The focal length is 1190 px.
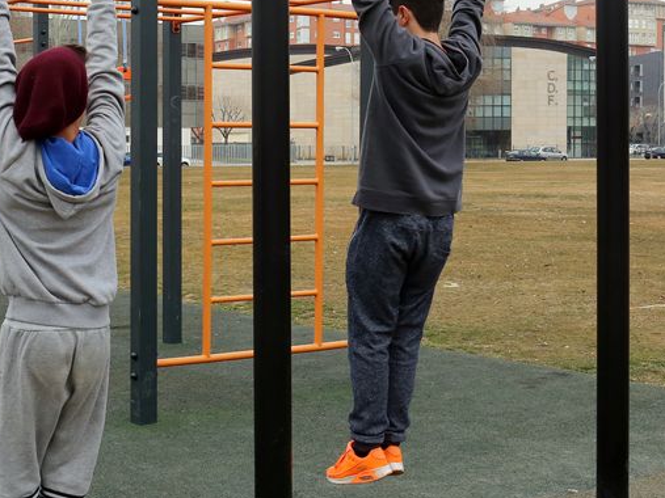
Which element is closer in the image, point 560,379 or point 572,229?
point 560,379

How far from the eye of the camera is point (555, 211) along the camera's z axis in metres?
24.5

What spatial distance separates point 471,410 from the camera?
19.7ft

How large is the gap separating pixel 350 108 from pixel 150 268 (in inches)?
2526

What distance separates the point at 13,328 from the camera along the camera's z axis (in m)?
2.87

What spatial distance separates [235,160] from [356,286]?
56.7 m

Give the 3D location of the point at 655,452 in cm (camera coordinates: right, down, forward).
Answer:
(133, 85, 524)

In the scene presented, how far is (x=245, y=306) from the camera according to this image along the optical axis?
1016 centimetres

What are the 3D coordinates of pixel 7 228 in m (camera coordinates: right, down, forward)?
(-0.81, -0.05, 2.89)

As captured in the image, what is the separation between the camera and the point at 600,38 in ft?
14.3

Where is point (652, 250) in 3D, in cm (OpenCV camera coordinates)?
(407, 2, 1599)

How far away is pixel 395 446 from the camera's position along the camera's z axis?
387cm

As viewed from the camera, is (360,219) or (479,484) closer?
(360,219)

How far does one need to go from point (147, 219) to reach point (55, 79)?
275cm

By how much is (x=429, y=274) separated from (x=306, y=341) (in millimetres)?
4371

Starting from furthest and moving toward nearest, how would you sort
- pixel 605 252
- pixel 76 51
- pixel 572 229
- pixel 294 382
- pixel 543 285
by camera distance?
pixel 572 229 > pixel 543 285 > pixel 294 382 > pixel 605 252 > pixel 76 51

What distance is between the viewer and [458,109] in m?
3.81

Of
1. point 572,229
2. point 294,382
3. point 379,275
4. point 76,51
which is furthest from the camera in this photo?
point 572,229

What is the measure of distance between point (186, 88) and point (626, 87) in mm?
54019

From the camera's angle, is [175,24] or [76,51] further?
[175,24]

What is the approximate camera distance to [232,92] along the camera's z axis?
7567 cm

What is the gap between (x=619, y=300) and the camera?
4335 mm

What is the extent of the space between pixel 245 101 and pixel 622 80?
64133 millimetres
